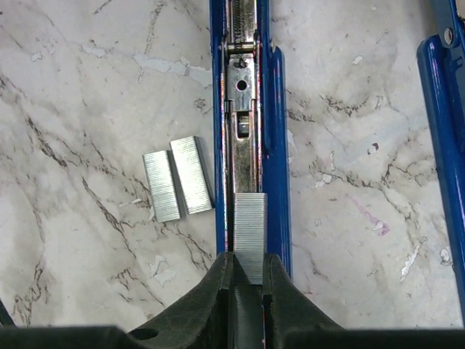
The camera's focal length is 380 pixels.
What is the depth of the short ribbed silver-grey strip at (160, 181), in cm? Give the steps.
Physical size ≈ 3.2 cm
Opposite edges: (155, 153), (168, 220)
Size in the image = √((168 − 155)² + (220 − 153)²) = 68 px
Distance from the camera = focal length × physical size / size in the image = 380 × 3.2 / 68 = 17.9 cm
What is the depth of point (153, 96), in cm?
18.2
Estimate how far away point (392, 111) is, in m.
0.172
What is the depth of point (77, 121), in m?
0.187
